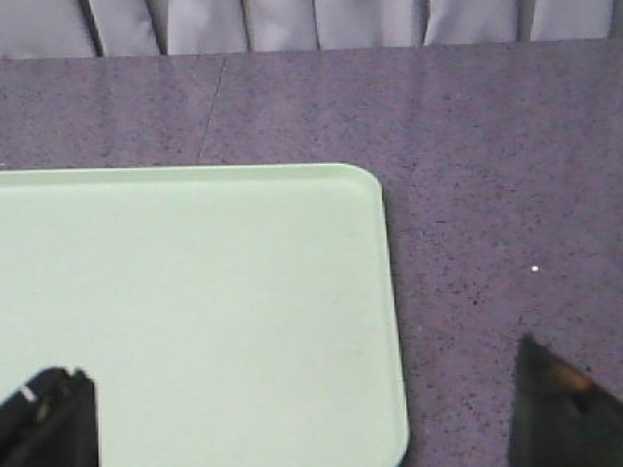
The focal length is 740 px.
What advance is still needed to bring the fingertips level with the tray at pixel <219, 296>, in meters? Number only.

0.297

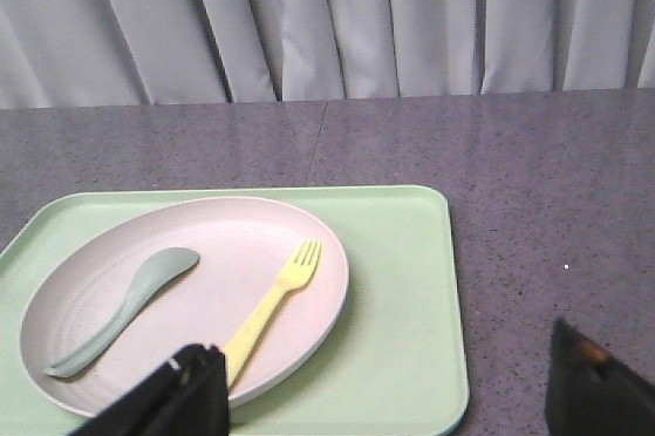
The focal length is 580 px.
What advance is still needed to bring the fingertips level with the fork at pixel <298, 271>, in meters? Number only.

0.311

